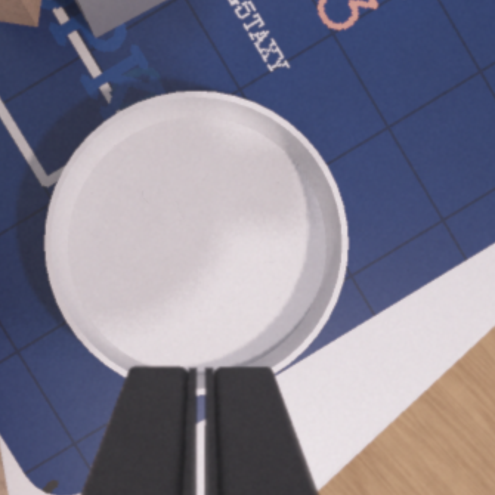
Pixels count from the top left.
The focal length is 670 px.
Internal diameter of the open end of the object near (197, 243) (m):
0.092
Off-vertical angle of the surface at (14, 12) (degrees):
0
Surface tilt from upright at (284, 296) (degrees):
90
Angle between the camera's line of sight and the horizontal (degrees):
84
